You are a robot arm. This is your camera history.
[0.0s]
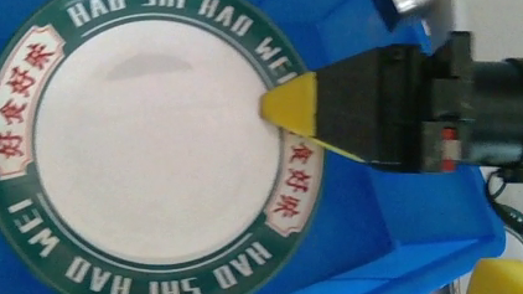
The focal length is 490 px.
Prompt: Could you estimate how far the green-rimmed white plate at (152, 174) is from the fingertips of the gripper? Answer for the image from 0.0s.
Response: about 16.9cm

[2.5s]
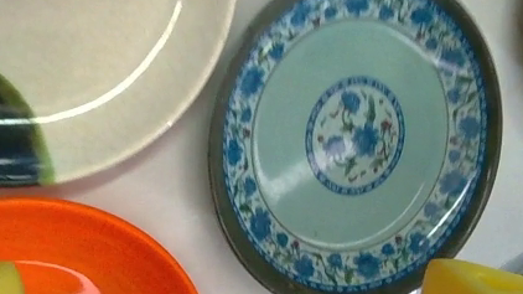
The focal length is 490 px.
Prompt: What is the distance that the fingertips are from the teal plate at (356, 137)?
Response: about 14.5cm

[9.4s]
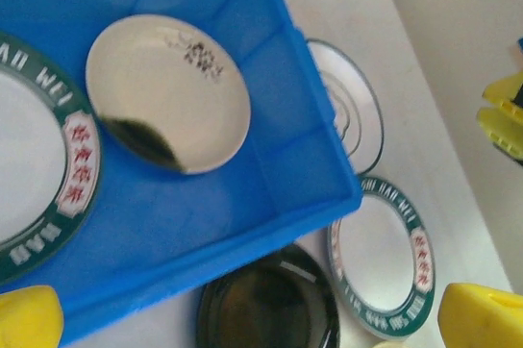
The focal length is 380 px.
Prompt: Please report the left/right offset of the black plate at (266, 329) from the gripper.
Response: 1.8cm right

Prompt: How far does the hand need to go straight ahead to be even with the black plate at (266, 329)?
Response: about 16.3cm

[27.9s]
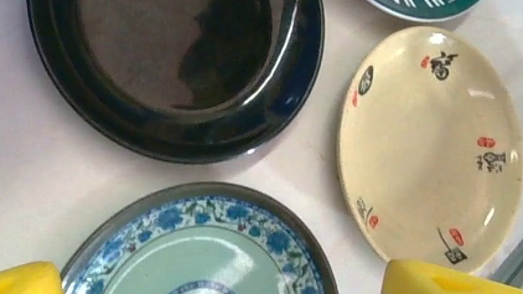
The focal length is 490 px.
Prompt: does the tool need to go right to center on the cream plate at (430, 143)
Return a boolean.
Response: true

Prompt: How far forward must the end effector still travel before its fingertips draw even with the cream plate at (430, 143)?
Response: about 19.7cm

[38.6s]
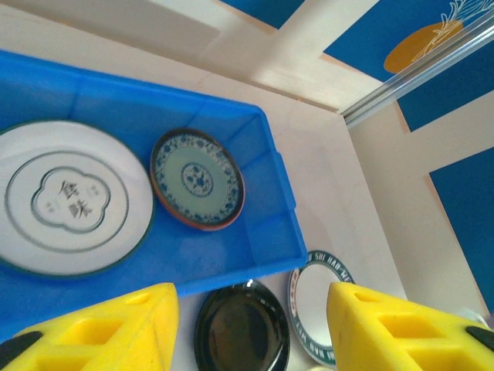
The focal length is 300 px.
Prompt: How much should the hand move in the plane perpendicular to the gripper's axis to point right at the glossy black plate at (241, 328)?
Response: 1.1cm left / 27.3cm down

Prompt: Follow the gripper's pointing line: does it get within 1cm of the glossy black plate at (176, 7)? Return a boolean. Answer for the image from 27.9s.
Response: false

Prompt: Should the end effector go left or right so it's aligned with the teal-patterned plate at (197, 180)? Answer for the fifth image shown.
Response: left

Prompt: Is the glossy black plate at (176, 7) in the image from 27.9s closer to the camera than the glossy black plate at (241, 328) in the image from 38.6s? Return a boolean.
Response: true

